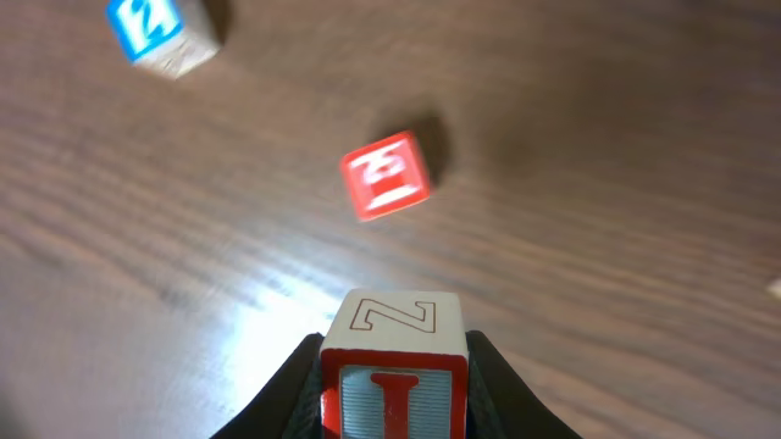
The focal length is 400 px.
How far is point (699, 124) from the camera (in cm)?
17.4
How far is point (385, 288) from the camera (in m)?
0.20
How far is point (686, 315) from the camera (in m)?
0.18
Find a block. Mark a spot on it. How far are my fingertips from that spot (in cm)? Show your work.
Where the fingertips would meet: at (385, 363), depth ≈ 9.5 cm
Block: at (394, 354), depth ≈ 7.7 cm
Forward = object depth - fingertip depth = 7.7 - 9.5 = -1.8 cm
Right of the fingertips ≈ 0.2 cm
Down from the fingertips ≈ -0.8 cm
Total distance = √(forward² + right² + down²) = √((-1.8)² + 0.2² + (-0.8)²) = 2.0 cm
